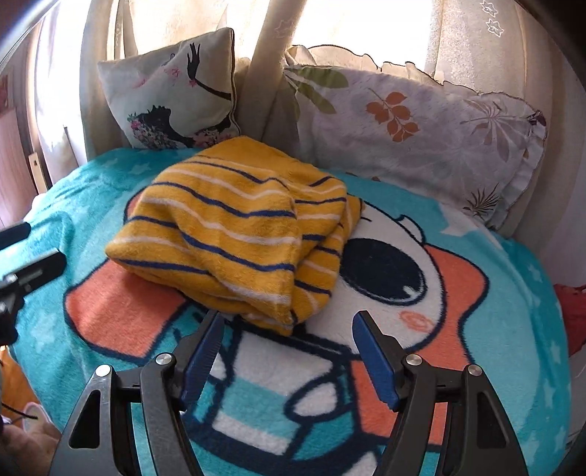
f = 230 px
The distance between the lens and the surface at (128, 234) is 0.169 m.
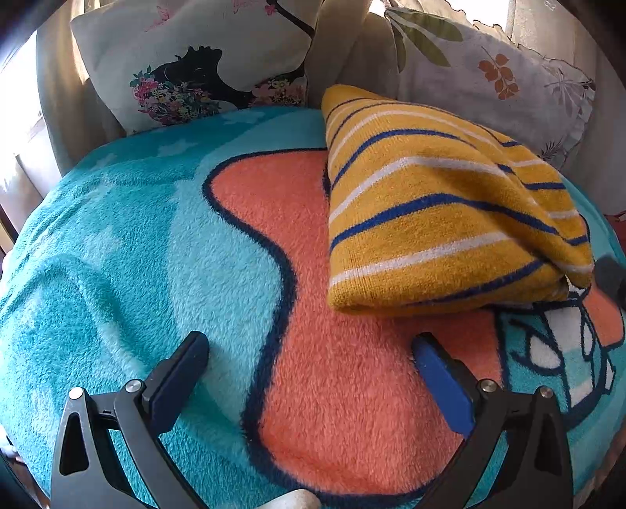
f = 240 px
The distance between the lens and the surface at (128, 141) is 0.274 m.
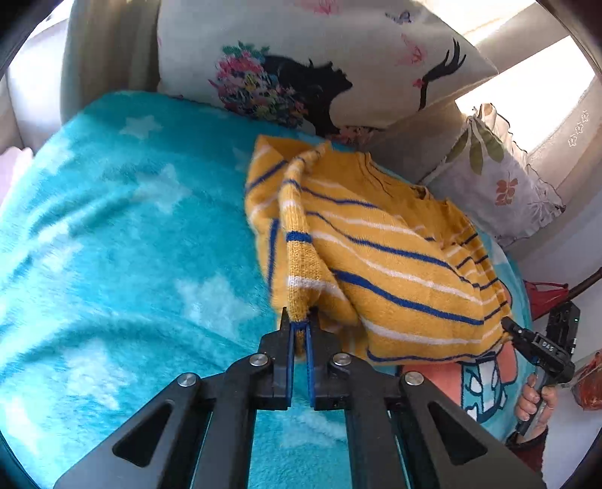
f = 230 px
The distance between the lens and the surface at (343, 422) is 0.134 m.
